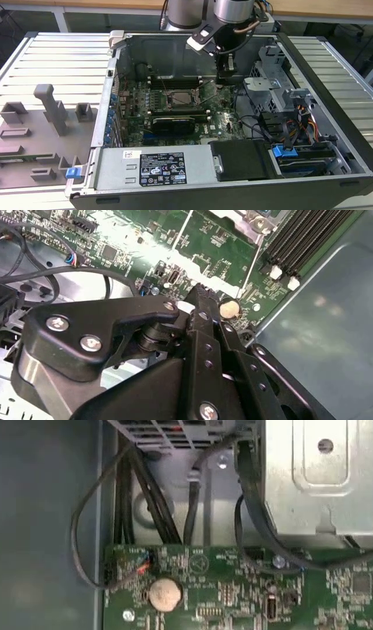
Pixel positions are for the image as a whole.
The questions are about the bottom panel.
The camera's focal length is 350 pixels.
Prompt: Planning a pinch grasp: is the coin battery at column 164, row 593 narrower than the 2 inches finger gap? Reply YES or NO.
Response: YES

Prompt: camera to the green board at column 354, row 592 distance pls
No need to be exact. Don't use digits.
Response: Nine inches

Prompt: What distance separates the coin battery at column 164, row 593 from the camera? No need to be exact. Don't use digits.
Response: Nine inches

